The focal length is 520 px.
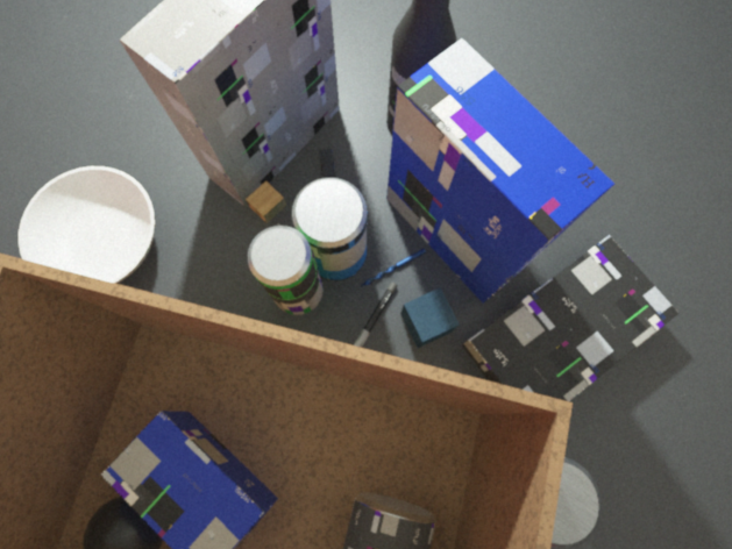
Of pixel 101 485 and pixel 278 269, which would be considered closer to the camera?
pixel 278 269

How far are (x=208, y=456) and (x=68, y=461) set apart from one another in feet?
0.461

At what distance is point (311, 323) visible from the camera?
1.800 ft

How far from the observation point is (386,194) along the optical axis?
0.576 metres

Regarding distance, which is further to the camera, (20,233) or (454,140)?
(20,233)

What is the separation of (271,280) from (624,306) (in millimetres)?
347

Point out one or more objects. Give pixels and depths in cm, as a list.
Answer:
- bowl [89, 223]: 57.4 cm
- box [483, 170]: 36.8 cm
- can [286, 269]: 42.5 cm

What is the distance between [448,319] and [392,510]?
178mm

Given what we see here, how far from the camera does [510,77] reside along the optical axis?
2.065 feet

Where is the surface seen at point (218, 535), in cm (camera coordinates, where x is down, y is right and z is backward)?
(21.4, -12.1, -42.2)

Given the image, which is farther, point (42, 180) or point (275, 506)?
point (42, 180)

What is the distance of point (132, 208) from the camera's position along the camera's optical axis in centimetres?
57.3

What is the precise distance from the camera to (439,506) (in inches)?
19.62

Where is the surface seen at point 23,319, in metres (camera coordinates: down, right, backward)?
(0.032, -0.244, -0.367)

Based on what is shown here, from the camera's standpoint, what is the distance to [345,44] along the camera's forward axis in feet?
2.105

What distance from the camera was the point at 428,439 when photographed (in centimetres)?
51.5

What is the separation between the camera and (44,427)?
16.66 inches

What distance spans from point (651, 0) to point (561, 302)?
17.28 inches
